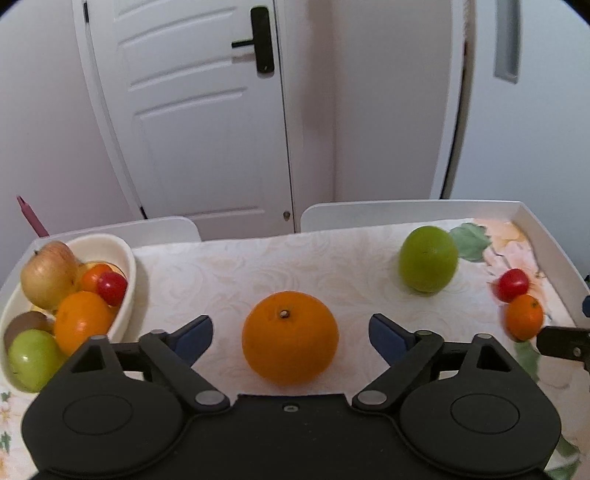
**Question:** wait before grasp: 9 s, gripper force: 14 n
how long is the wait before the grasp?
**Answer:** the wait before the grasp is 9 s.

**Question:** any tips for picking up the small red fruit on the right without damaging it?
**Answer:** close the gripper slowly and squeeze only lightly, since small fruit like that can bruise or burst.

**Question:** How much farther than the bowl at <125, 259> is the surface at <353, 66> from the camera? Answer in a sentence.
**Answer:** The surface at <353, 66> is farther by 349 mm.

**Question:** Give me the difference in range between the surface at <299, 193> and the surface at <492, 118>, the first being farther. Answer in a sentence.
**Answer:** That's about 982 mm.

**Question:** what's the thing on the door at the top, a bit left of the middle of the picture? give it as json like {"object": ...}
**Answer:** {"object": "black door handle"}

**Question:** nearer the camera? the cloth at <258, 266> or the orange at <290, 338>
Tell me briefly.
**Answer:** The orange, it seems.

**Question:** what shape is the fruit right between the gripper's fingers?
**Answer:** it's round, pretty much a ball that's slightly flattened.

